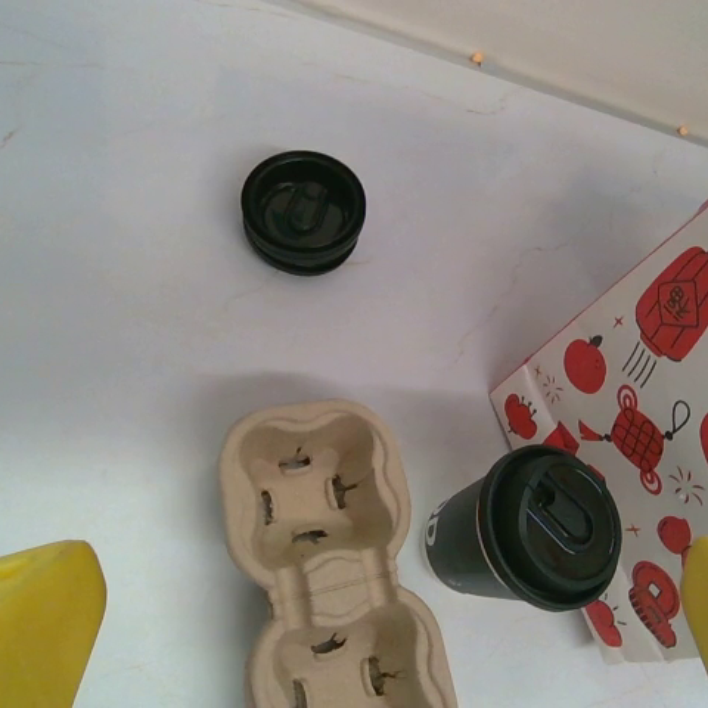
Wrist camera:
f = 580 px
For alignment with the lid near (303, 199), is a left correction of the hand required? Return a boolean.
True
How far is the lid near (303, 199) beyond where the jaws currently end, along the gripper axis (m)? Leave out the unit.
0.375
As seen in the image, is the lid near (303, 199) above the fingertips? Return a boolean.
True
